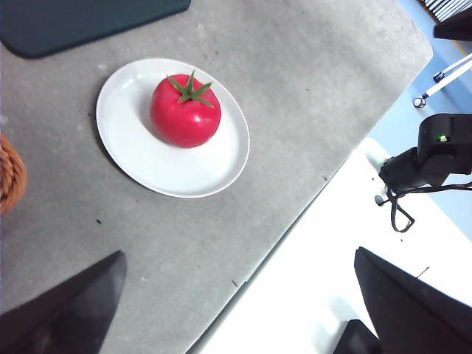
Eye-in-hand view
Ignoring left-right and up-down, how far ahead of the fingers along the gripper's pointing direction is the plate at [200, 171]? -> around 28.3 centimeters
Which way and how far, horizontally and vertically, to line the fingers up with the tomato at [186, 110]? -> 6.0 centimeters left, 1.3 centimeters up
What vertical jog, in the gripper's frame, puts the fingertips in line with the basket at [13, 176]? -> 2.0 centimeters down
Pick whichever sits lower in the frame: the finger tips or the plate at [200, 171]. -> the finger tips
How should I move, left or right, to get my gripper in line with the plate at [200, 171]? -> left
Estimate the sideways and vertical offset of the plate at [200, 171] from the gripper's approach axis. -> 5.1 centimeters left, 6.6 centimeters down
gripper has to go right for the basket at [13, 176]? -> no
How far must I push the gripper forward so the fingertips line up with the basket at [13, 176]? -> around 14.0 centimeters
